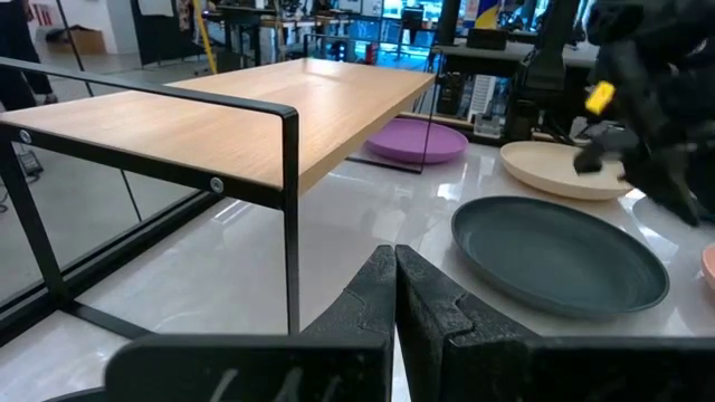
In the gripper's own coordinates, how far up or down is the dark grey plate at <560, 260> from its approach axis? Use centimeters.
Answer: down by 13.0 cm
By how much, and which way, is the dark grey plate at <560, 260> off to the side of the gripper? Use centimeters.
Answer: right by 19.9 cm
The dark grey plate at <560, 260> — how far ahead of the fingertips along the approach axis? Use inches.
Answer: 9.4 in
